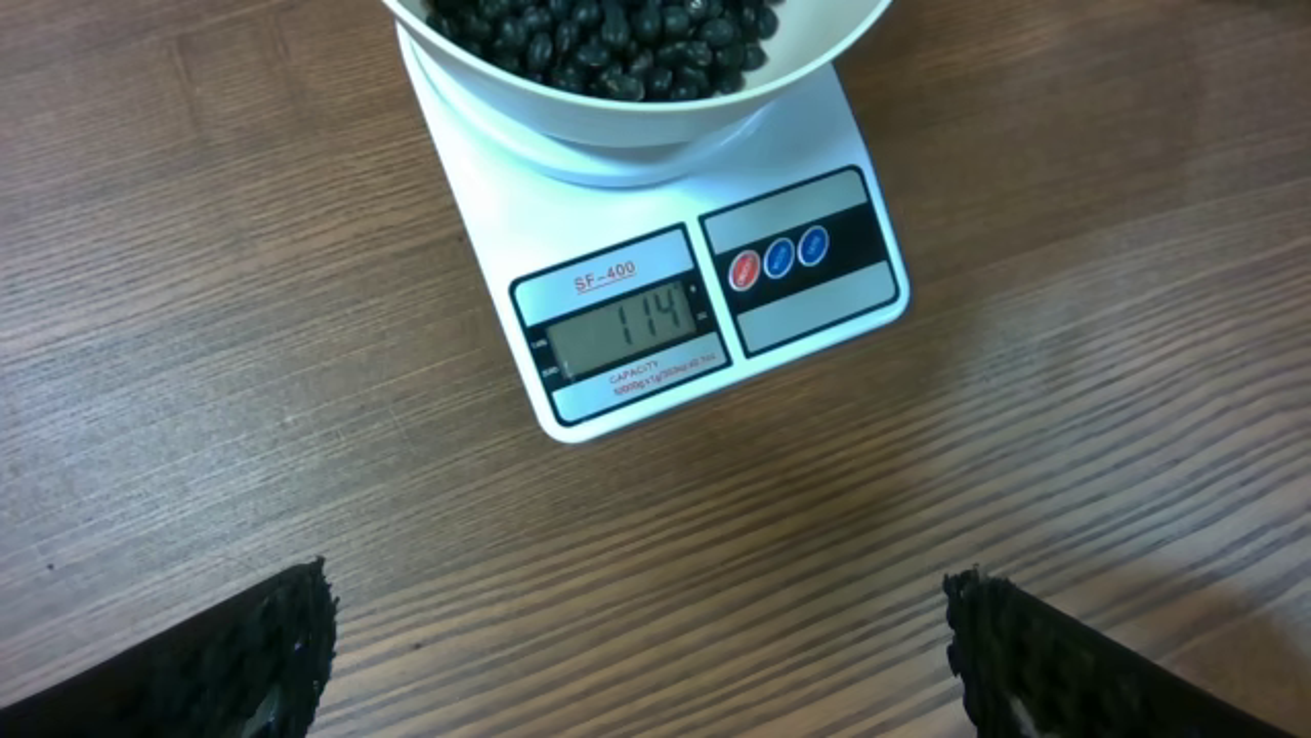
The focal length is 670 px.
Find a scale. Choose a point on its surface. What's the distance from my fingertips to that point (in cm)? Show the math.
Where the fingertips would meet: pixel (650, 606), depth: about 9.5 cm
Scale: pixel (689, 259), depth: about 24.3 cm
Forward = object depth - fingertip depth = 24.3 - 9.5 = 14.8 cm
Right of the fingertips: about 1.3 cm
Down from the fingertips: about -7.4 cm
Straight-line distance = sqrt(forward^2 + right^2 + down^2) = sqrt(14.8^2 + 1.3^2 + (-7.4)^2) = 16.6 cm
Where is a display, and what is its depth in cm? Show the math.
Position in the image: (636, 324)
Edge pixels: (556, 354), (686, 305)
Apparent size = sqrt((686 - 556)^2 + (354 - 305)^2) = 139 px
Actual size: about 5.0 cm
Depth = focal length * actual size / apparent size = 670 * 5.0 / 139 = 24.1 cm
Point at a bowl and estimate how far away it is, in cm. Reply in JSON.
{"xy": [580, 119], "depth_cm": 17.1}
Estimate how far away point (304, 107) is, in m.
0.249
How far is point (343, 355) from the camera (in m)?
0.244
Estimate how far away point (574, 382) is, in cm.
23.7
